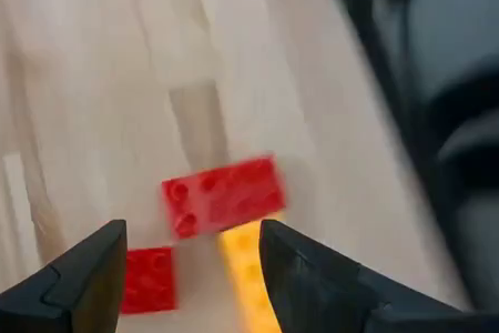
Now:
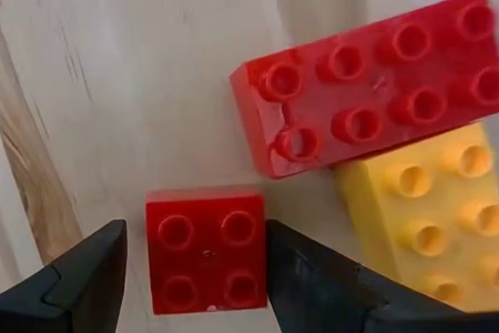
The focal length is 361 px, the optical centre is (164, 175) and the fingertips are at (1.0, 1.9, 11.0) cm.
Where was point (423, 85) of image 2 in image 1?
[245, 196]
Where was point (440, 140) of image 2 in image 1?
[255, 223]
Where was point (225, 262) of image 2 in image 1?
[155, 282]
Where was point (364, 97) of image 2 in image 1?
[218, 201]
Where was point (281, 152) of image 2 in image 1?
[180, 226]
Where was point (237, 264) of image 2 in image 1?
[162, 283]
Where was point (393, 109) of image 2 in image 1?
[232, 207]
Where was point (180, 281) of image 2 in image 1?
[131, 293]
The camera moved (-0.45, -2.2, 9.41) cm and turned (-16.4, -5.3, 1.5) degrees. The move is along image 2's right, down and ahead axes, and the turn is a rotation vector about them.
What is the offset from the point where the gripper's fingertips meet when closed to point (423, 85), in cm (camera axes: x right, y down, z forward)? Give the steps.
Same point in image 1: (245, 196)
Lens distortion: small
Without the rotation = (245, 196) rotated by (16.4, 5.3, -1.5) degrees = (283, 88)
Parallax in x = 283 − 423 = -140 px
Pixels from centre = 283 − 164 = 119 px
Depth = (focal length × move right − pixels from centre × move ahead) / parallax = (361 × (-0.45) − 119 × 9.41) / (-140) = (-162.45 − 1119.79) / (-140) = -1282.24 / (-140) = 9.2 cm
Right of the camera = (x − centre x) × depth / focal length = (423 − 164) × 9.2 / 361 = 6.6 cm
Down from the camera = (y − centre y) × depth / focal length = (85 − 175) × 9.2 / 361 = -2.3 cm
From the fingertips = (right, down, depth) − fingertips = (6.6, -2.3, 9.2) − (1.0, 1.9, 11.0) = (5.6, -4.2, -1.8) cm
If I closed now, would that point be between the fingertips? no
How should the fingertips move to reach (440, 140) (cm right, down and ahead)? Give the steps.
Same point in image 1: (255, 223)
Lens distortion: small
Without the rotation = (255, 223) rotated by (16.4, 5.3, -1.5) degrees = (292, 116)
Parallax in x = 292 − 440 = -148 px
Pixels from centre = 292 − 164 = 128 px
Depth = (focal length × move right − pixels from centre × move ahead) / parallax = (361 × (-0.45) − 128 × 9.41) / (-148) = (-162.45 − 1204.48) / (-148) = -1366.93 / (-148) = 9.2 cm
Right of the camera ≈ 7.2 cm
Down from the camera ≈ -0.9 cm
From the fingertips = (right, down, depth) − fingertips = (7.2, -0.9, 9.2) − (1.0, 1.9, 11.0) = (6.2, -2.8, -1.8) cm
If I closed now, would that point be between the fingertips? no
